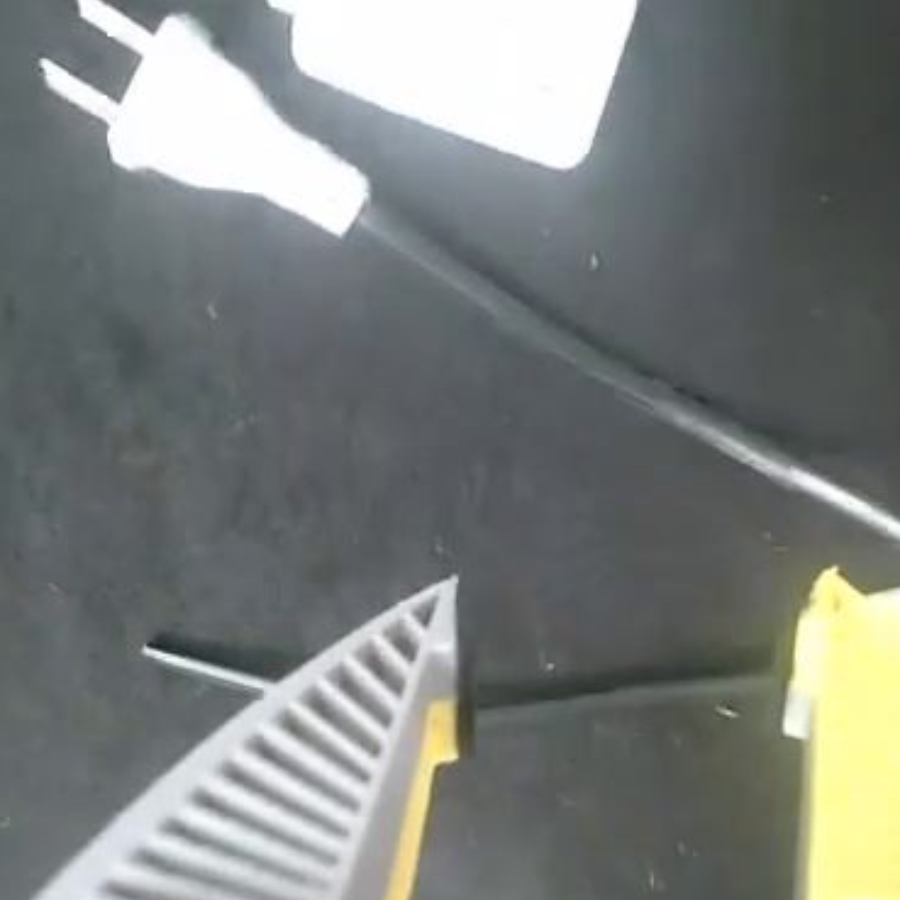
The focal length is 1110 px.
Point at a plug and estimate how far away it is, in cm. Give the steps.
Pixel: (193, 123)
Endpoints: (156, 172), (243, 77)
Apparent size = sqrt((243 - 156)**2 + (172 - 77)**2) = 129 px
Actual size ~ 2.2 cm
Distance from the camera = focal length * actual size / apparent size = 1110 * 2.2 / 129 = 18.9 cm
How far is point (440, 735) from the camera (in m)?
0.111
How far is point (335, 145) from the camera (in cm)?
18.8
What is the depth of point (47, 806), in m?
0.231
